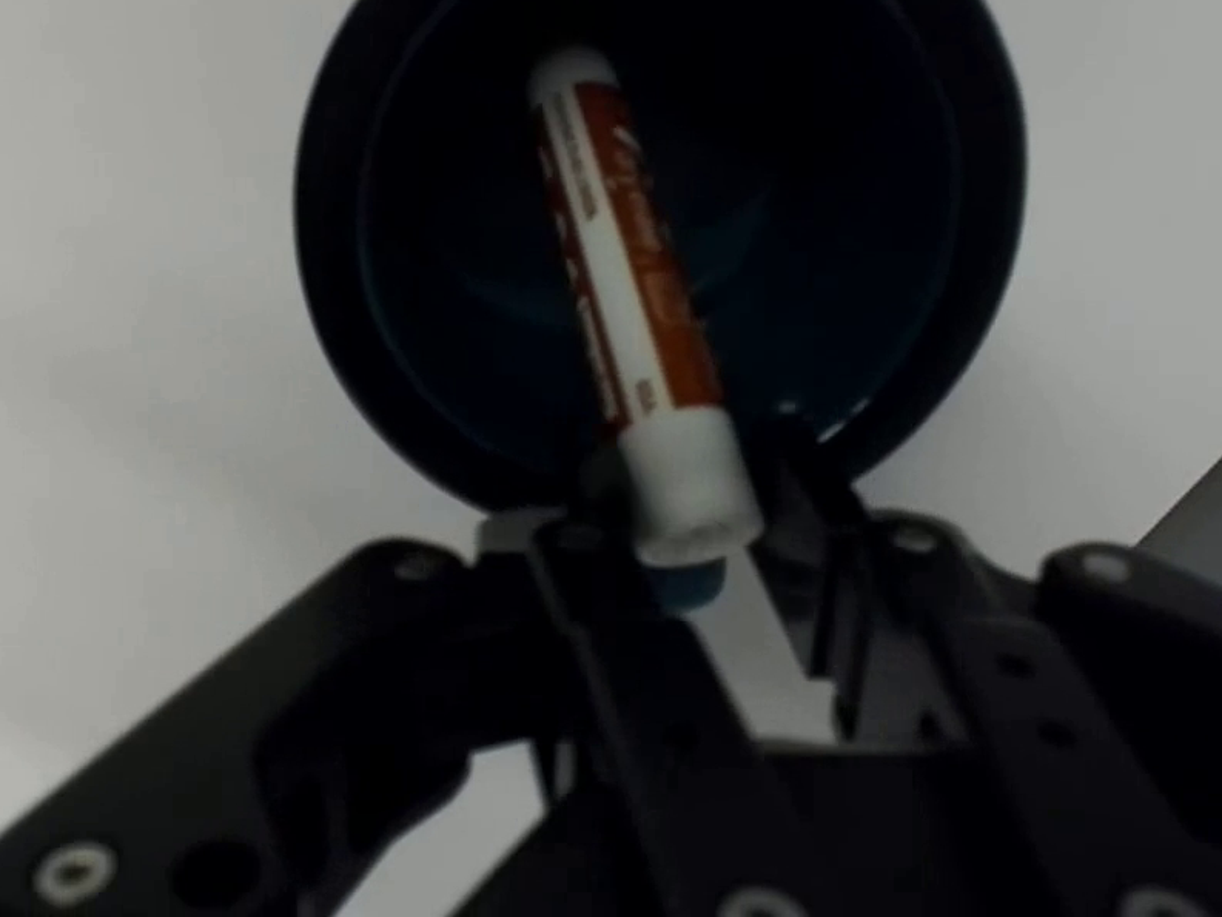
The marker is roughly 1.6 centimeters across.
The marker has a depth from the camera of 17.1 centimeters.
